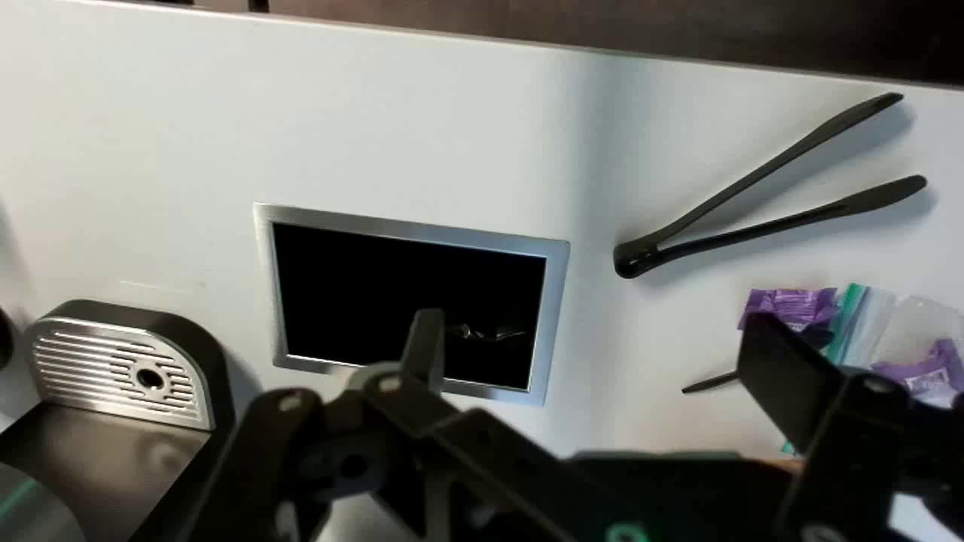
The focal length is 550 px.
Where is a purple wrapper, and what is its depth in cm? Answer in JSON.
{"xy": [804, 309], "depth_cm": 46.1}
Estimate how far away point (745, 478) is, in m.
0.092
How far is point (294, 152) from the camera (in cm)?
47.8
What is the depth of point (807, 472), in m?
0.084
